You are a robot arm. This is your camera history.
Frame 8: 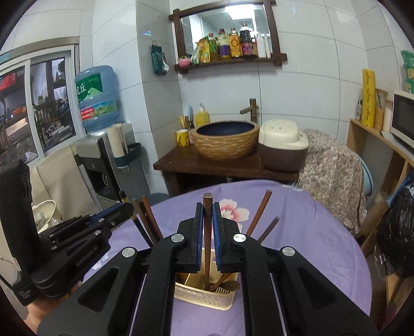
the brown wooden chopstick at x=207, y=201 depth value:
0.117 meters.
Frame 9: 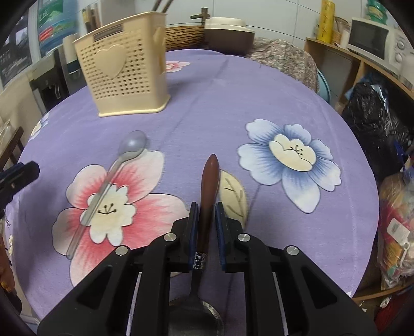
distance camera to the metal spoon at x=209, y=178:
0.142 meters.
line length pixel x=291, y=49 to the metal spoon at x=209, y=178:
0.774 meters.
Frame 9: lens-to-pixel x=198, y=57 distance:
0.460 meters.
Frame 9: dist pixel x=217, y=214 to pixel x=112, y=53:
0.233 meters.
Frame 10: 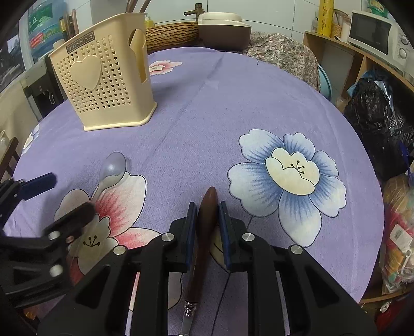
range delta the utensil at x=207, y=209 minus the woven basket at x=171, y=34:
-0.414 meters.
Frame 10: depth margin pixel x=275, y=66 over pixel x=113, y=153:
0.208 meters.
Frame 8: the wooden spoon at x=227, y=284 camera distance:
0.164 meters.
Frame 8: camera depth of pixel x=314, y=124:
0.886 meters.
